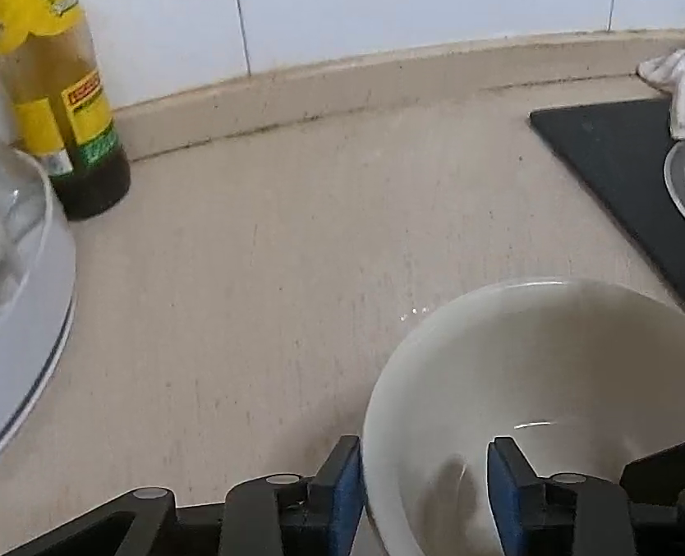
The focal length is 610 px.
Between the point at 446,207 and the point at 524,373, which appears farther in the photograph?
the point at 446,207

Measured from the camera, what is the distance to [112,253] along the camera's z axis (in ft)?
1.29

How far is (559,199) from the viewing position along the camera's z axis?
386mm

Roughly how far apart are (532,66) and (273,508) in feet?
1.63

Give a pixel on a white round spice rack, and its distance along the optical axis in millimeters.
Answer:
[22,370], 286 millimeters

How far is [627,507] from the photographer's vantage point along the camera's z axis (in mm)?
84

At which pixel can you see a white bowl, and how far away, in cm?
[567, 363], 17.8 cm

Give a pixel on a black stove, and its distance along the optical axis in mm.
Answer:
[675, 213], 355 mm

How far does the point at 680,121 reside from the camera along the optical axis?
0.41 metres

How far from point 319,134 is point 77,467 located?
307mm

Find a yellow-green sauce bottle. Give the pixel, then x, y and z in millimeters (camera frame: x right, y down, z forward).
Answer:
[50,59], at (-189, -138, 341)

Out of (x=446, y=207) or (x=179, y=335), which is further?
(x=446, y=207)

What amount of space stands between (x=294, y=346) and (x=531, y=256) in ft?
0.48

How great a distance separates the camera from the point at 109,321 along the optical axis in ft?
1.13

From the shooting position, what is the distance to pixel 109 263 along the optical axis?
0.39 metres

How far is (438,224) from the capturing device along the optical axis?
1.240 feet

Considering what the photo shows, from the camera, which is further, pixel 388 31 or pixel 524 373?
pixel 388 31

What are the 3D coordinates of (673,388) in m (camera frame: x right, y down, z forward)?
(0.098, 0.033, 0.161)

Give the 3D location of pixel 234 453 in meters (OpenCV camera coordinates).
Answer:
(-0.051, 0.080, 0.273)

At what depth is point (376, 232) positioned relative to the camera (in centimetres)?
37.8

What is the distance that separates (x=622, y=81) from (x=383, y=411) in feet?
1.62
